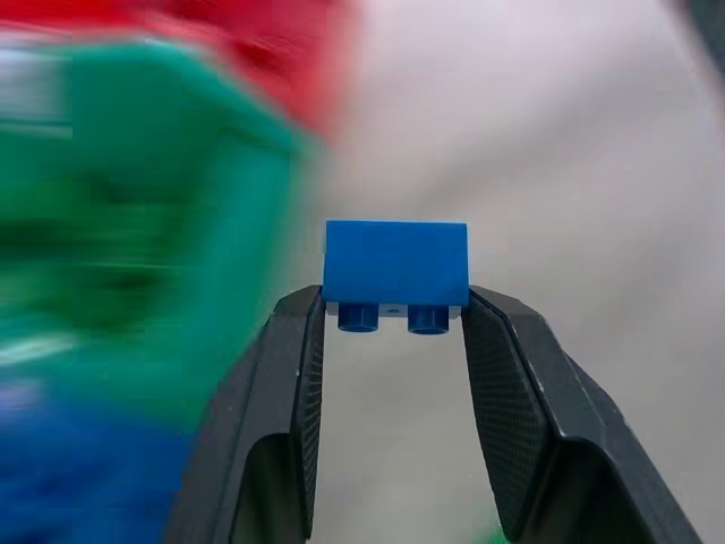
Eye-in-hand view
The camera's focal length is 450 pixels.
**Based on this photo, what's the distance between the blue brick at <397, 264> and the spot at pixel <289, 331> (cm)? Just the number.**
3.1

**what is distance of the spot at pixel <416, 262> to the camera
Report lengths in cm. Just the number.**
9.4

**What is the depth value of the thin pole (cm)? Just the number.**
No thin pole in view

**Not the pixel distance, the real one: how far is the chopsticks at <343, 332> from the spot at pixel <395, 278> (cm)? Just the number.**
No chopsticks in this image

